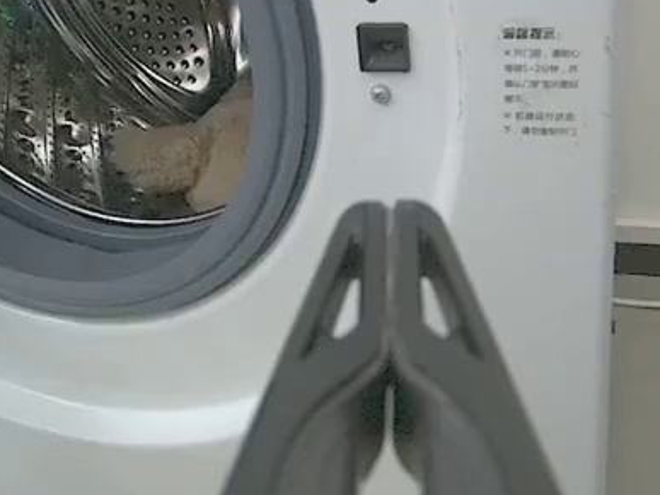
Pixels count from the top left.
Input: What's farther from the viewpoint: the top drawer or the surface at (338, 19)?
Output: Not visible.
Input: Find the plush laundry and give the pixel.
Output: (179, 154)
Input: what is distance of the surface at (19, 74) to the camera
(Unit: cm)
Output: 61.0
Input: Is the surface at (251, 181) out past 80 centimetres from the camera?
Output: No.
